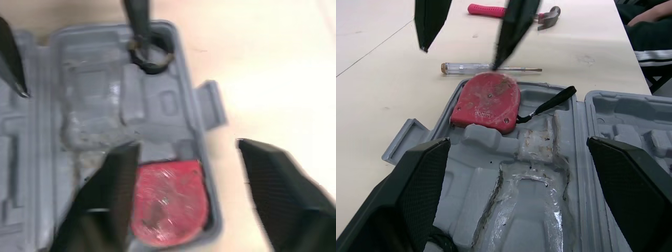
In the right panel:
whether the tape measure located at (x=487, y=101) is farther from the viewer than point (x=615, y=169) Yes.
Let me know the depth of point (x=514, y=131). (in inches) 7.4 in.
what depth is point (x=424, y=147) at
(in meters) 0.078 m.
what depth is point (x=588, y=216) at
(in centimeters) 12.2 cm.
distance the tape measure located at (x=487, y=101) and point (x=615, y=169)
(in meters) 0.133 m.
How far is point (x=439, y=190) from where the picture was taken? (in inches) 3.4 in.
